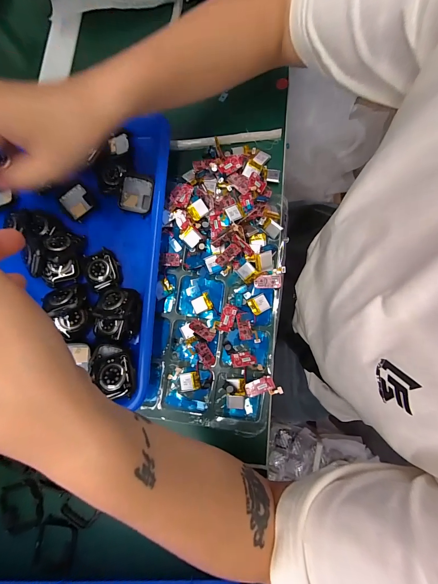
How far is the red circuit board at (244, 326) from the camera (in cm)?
29.7
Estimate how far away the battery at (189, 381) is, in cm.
28.7
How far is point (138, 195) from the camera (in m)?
0.30
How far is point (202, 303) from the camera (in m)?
0.30
